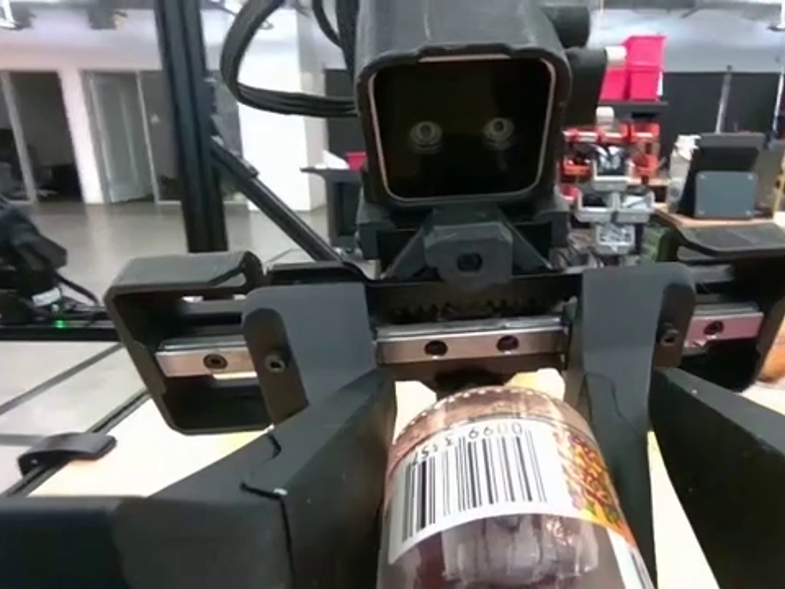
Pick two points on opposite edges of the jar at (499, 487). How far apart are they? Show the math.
Physical size: about 3.6 cm
Edge pixels: (386, 487), (612, 487)
Size in pixels = 612 - 386 = 226 px
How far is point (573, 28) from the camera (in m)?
0.137
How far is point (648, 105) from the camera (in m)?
1.990
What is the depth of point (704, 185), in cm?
204.9
